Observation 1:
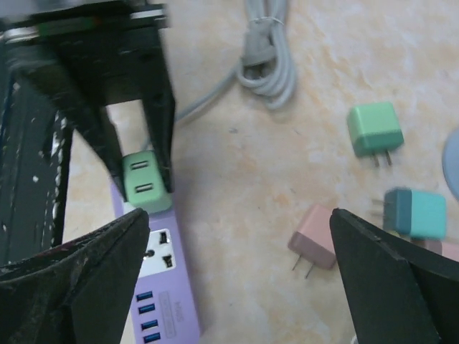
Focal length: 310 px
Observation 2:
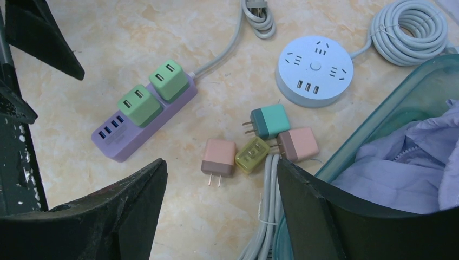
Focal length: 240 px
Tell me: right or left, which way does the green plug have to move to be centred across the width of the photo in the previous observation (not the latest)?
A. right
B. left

A. right

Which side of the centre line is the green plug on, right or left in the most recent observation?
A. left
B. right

A. left

